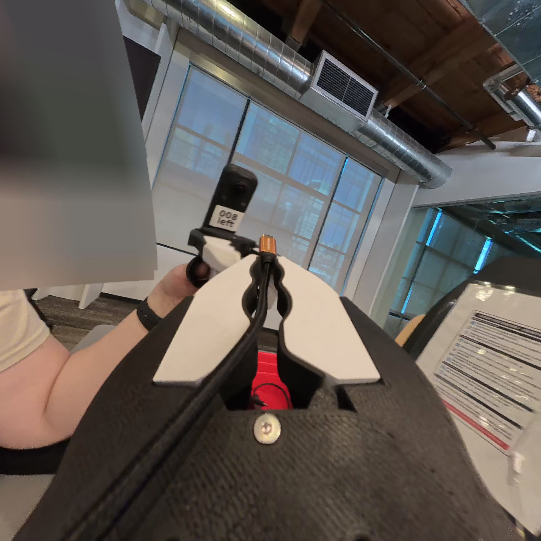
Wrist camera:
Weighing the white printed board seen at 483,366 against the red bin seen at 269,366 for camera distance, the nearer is the white printed board.
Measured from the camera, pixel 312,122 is 2.98 meters away.
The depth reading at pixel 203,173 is 2.76 meters.
